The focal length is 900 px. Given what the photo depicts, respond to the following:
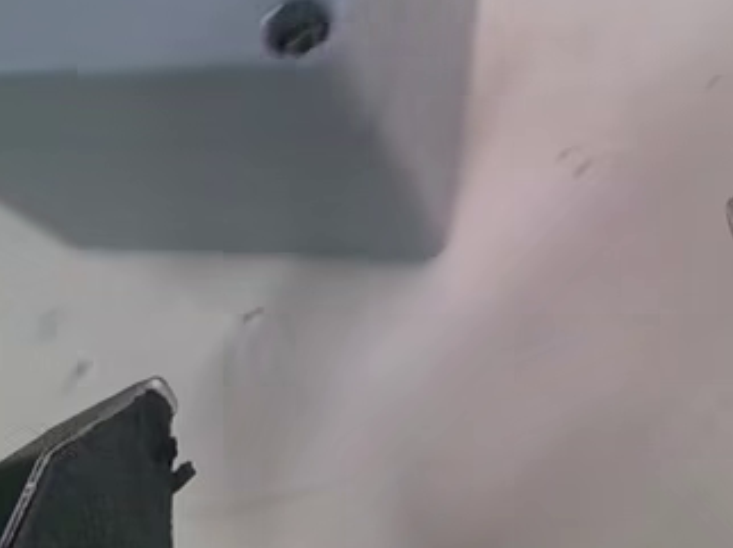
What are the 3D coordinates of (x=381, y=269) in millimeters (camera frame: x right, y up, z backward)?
(2, 1, -137)

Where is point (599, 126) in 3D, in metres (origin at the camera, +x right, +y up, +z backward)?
(0.035, 0.022, -0.135)

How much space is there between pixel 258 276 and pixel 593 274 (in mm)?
52

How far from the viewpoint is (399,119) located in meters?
0.11

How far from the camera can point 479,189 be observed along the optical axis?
0.450ft

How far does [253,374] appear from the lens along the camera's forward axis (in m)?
0.14

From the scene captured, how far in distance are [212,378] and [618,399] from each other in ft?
0.20

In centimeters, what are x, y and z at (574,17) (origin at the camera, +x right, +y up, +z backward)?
(3.4, 4.1, -14.4)

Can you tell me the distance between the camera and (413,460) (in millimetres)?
124

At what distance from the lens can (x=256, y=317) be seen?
0.462 feet

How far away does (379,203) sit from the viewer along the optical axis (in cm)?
12.2

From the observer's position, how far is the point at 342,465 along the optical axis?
0.415 feet

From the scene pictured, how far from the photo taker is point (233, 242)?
145 mm

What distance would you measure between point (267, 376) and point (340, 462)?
18mm

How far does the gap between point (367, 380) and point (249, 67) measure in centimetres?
5.4

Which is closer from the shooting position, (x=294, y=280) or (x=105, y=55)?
(x=105, y=55)

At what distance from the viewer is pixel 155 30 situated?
0.10 meters

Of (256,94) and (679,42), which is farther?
(679,42)

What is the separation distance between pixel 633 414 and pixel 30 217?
0.321ft

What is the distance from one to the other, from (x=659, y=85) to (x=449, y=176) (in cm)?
3.5
